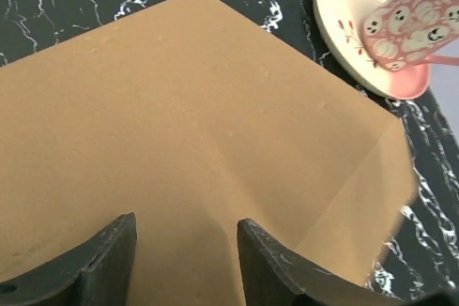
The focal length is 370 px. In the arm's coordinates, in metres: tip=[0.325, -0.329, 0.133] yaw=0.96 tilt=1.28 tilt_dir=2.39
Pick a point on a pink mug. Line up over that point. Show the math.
Pink mug: at (441, 6)
Where the gripper would land: (170, 233)
Error right in the picture ≈ 0.304 m
Error up in the picture ≈ 0.282 m
Picture right, in the arm's axes = (cos(yaw), sin(yaw)) = (cos(0.96), sin(0.96)) = (0.574, 0.819)
Picture up, in the arm's axes = (-sin(yaw), cos(yaw)) = (-0.819, 0.574)
Move = error right * picture right + error up * picture up = 0.304 * (0.574, 0.819) + 0.282 * (-0.819, 0.574) = (-0.056, 0.411) m
Target = tip + move = (0.325, -0.329) + (-0.056, 0.411) = (0.269, 0.082) m
Length of the move = sqrt((-0.056)^2 + 0.411^2) = 0.415 m
Lined up already (within 0.02 m)? 0.415 >= 0.02, so no
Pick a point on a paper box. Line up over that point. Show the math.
Paper box: at (175, 114)
Where the gripper would land: (170, 233)
Error right in the picture ≈ 0.007 m
Error up in the picture ≈ 0.071 m
Picture right, in the arm's axes = (cos(yaw), sin(yaw)) = (cos(0.96), sin(0.96)) = (0.574, 0.819)
Picture up, in the arm's axes = (-sin(yaw), cos(yaw)) = (-0.819, 0.574)
Move = error right * picture right + error up * picture up = 0.007 * (0.574, 0.819) + 0.071 * (-0.819, 0.574) = (-0.054, 0.046) m
Target = tip + move = (0.325, -0.329) + (-0.054, 0.046) = (0.271, -0.283) m
Length of the move = sqrt((-0.054)^2 + 0.046^2) = 0.071 m
Lined up already (within 0.02 m)? 0.071 >= 0.02, so no
